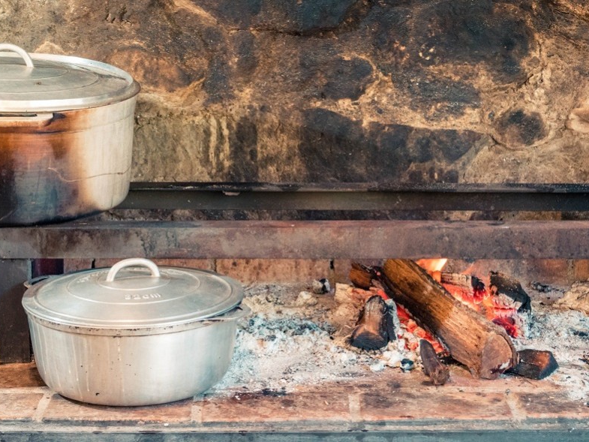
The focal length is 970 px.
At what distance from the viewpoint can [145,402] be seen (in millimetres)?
2715

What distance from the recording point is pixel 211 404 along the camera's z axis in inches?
109

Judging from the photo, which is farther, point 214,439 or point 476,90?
point 476,90

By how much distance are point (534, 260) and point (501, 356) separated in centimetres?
105

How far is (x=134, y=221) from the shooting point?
122 inches

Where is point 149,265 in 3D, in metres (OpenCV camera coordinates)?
(-0.41, 0.13, 2.76)

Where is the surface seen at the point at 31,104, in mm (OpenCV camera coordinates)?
(-734, -324, 2699)

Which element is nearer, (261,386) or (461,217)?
(261,386)

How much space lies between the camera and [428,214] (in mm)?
3890

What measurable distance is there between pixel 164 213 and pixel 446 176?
112 centimetres

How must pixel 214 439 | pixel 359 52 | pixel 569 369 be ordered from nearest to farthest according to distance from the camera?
pixel 214 439 < pixel 569 369 < pixel 359 52

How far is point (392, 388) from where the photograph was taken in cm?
293

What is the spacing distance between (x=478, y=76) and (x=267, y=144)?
84 centimetres

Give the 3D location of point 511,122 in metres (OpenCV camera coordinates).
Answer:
(0.83, -0.38, 3.76)

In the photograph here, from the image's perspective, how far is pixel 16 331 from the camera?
3042 mm

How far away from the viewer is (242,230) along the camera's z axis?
299cm

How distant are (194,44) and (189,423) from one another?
155cm

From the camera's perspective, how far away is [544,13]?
366cm

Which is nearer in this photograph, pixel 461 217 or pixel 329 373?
pixel 329 373

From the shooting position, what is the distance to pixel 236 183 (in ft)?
11.4

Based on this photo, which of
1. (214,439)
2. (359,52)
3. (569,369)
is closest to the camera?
(214,439)

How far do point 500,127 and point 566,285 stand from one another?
713 millimetres

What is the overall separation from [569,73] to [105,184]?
1.84 m
